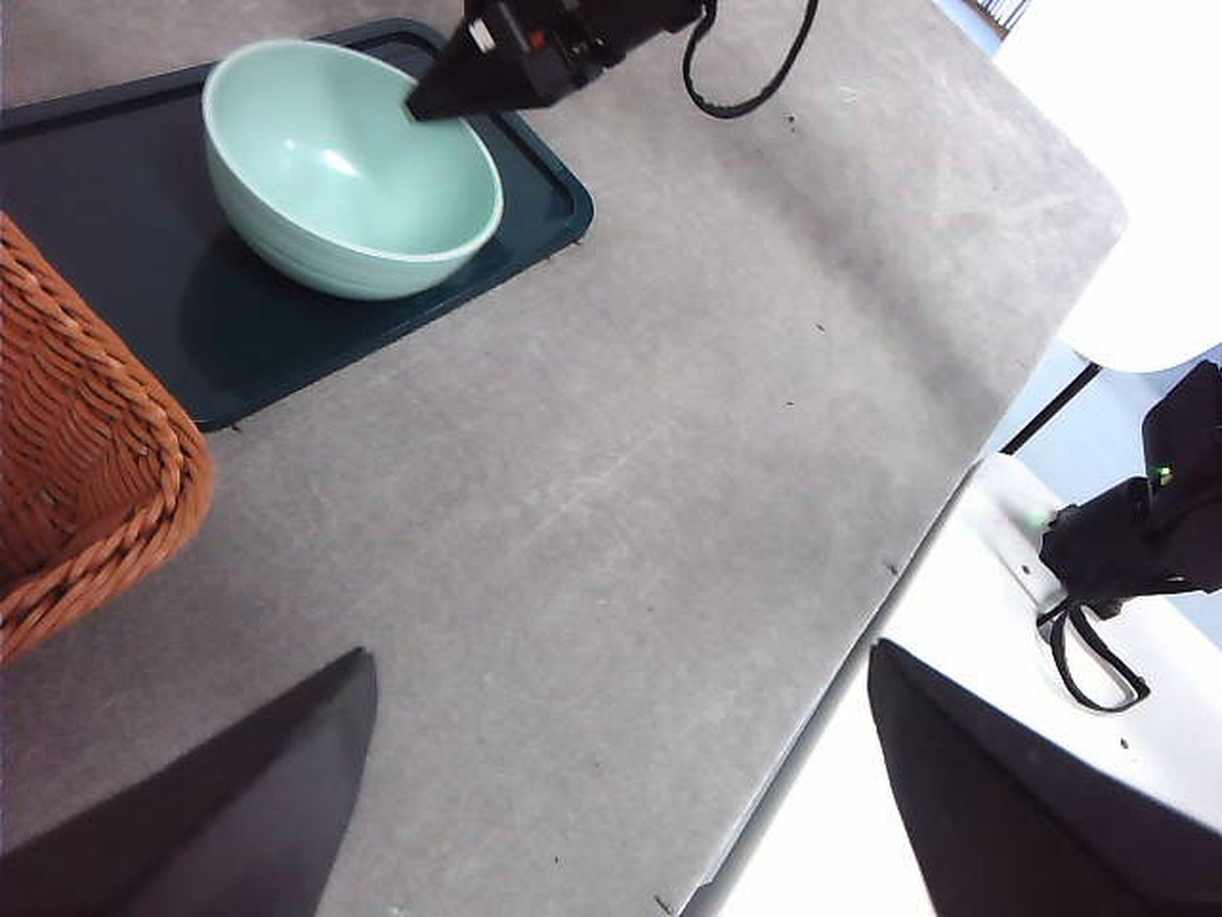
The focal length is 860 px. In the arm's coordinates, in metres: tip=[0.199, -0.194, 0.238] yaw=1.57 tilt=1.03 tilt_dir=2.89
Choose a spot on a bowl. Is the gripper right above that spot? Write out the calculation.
Bowl: pixel (367, 201)
Where the gripper would land: (379, 906)
Error right in the image: about -0.058 m
Error up in the image: about 0.299 m
Image right, in the arm's axes = (cos(yaw), sin(yaw)) = (cos(1.57), sin(1.57)) = (0.001, 1.000)
Image up, in the arm's axes = (-sin(yaw), cos(yaw)) = (-1.000, 0.001)
Move = error right * image right + error up * image up = -0.058 * (0.001, 1.000) + 0.299 * (-1.000, 0.001) = (-0.299, -0.058) m
Goal = tip + move = (0.199, -0.194) + (-0.299, -0.058) = (-0.100, -0.252) m
Distance to move = sqrt((-0.299)^2 + (-0.058)^2) = 0.305 m
Lined up (within 0.02 m)? 0.305 >= 0.02, so no
